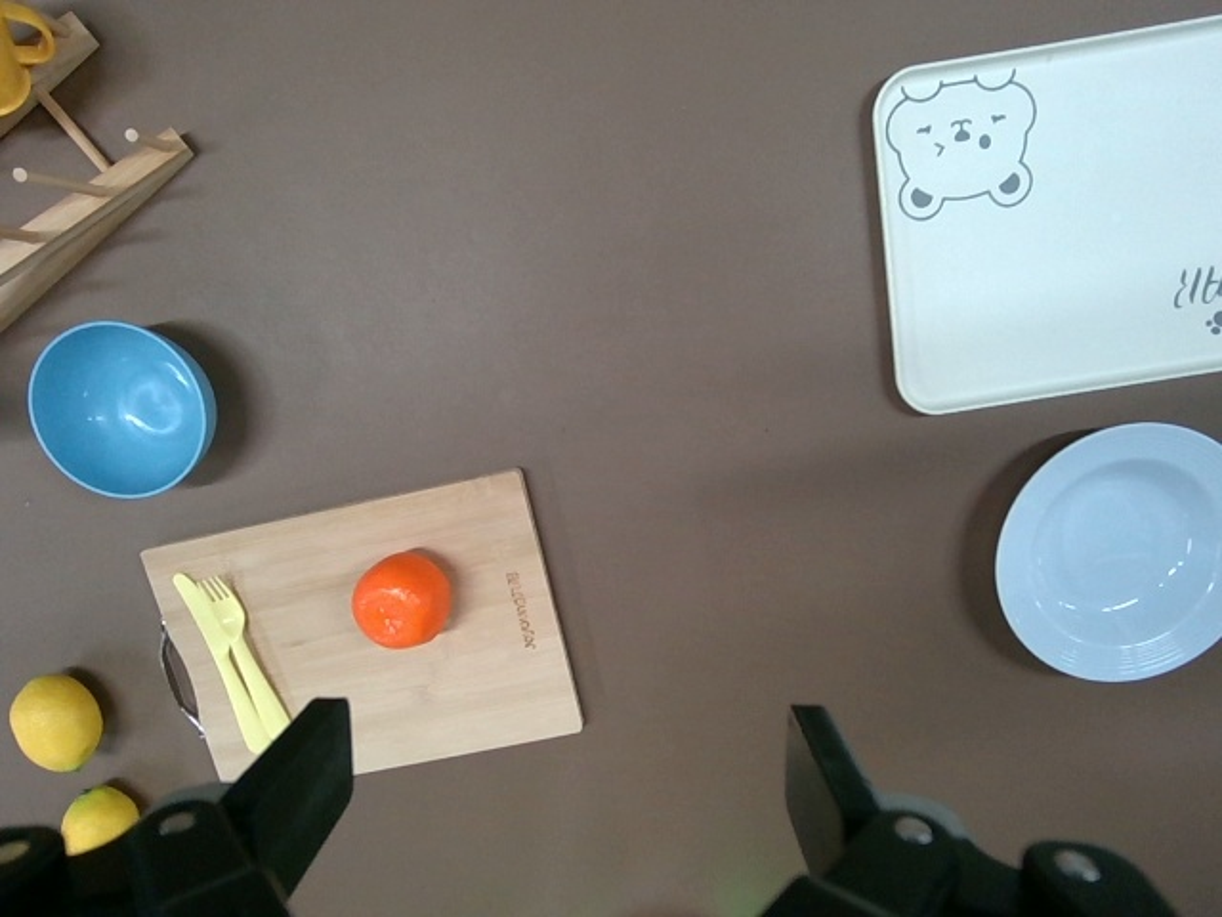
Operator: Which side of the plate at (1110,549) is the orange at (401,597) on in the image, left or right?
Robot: left
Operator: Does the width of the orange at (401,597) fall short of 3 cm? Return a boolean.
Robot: false
